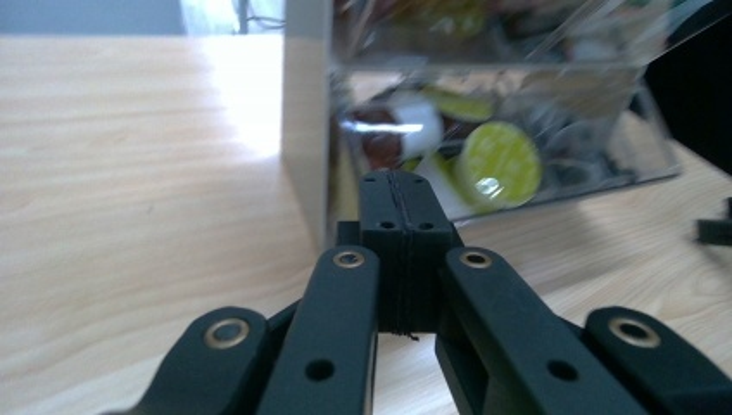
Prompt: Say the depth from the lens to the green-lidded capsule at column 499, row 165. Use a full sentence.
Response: The distance from the camera to the green-lidded capsule at column 499, row 165 is 9.0 inches.

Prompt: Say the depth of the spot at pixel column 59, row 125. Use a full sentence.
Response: The distance from the camera to the spot at pixel column 59, row 125 is 12.4 inches.

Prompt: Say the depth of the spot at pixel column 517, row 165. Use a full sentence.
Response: The distance from the camera to the spot at pixel column 517, row 165 is 9.2 inches.

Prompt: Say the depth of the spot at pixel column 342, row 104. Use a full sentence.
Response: The distance from the camera to the spot at pixel column 342, row 104 is 8.1 inches.

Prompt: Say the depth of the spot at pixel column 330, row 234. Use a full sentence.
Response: The distance from the camera to the spot at pixel column 330, row 234 is 10.0 inches.

